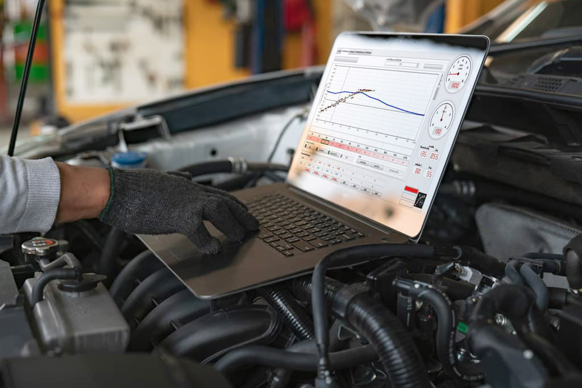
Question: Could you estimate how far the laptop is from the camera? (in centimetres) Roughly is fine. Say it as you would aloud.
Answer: one hundred two centimetres

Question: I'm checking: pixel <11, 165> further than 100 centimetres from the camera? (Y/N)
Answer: N

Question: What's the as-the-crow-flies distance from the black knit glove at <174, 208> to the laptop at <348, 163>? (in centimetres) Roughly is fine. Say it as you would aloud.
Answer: twenty-four centimetres

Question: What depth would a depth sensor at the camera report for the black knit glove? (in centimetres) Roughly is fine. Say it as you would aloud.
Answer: eighty-nine centimetres

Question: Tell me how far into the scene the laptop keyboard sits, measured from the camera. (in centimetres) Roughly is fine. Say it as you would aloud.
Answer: ninety-seven centimetres

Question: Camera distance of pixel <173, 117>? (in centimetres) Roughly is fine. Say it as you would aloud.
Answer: one hundred thirty-two centimetres

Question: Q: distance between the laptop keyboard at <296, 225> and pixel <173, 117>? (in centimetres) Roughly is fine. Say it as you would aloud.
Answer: forty-two centimetres

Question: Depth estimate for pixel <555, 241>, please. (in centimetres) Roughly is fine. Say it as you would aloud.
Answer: one hundred two centimetres

